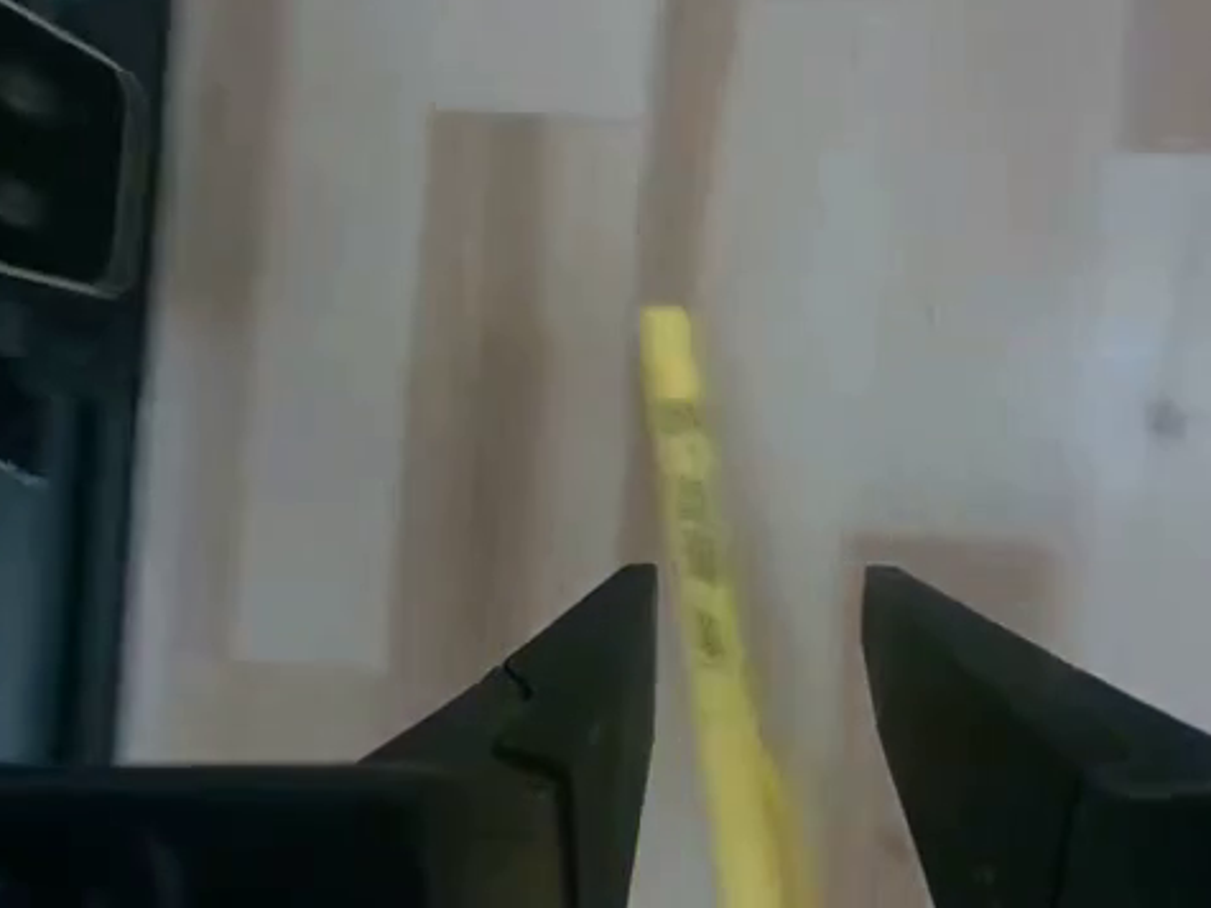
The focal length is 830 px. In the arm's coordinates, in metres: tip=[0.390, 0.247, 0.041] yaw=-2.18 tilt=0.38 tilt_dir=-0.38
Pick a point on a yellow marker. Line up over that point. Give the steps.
Yellow marker: pixel (763, 865)
Where the gripper would land: (761, 552)
Error right in the picture ≈ 0.000 m
Error up in the picture ≈ -0.057 m
Picture right, in the arm's axes = (cos(yaw), sin(yaw)) = (cos(-2.18), sin(-2.18)) = (-0.572, -0.820)
Picture up, in the arm's axes = (-sin(yaw), cos(yaw)) = (0.820, -0.572)
Move = error right * picture right + error up * picture up = 0.000 * (-0.572, -0.820) + (-0.057) * (0.820, -0.572) = (-0.047, 0.033) m
Target = tip + move = (0.390, 0.247) + (-0.047, 0.033) = (0.343, 0.280) m
Distance to move = sqrt((-0.047)^2 + 0.033^2) = 0.057 m
Lined up to begin with (within 0.02 m)? 0.057 >= 0.02, so no
